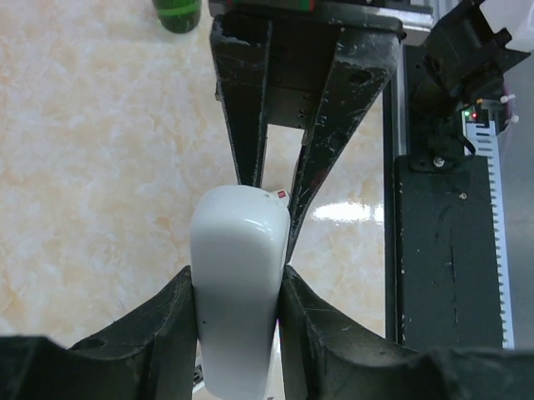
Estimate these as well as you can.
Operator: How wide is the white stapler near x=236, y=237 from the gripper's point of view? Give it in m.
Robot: ~0.027 metres
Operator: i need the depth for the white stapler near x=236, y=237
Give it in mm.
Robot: ~101 millimetres
